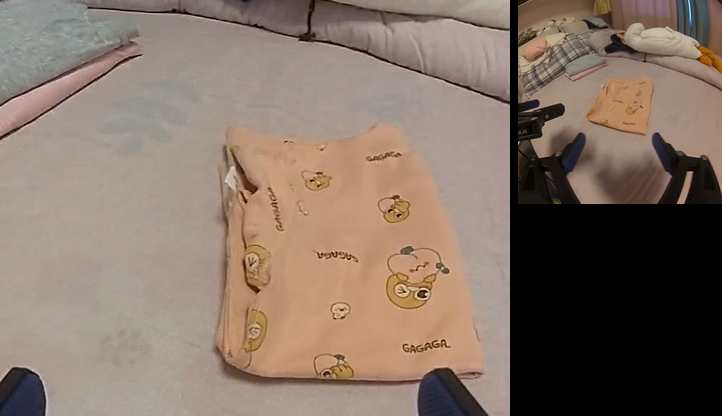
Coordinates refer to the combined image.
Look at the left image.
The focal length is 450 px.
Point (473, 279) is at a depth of 308 millimetres.
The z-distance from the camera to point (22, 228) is 309 millimetres.
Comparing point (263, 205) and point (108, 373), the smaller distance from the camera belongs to point (108, 373).
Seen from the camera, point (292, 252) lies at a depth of 303 millimetres.
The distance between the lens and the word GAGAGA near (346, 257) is 303 millimetres.
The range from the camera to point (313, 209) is 341 millimetres.
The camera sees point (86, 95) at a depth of 449 millimetres.
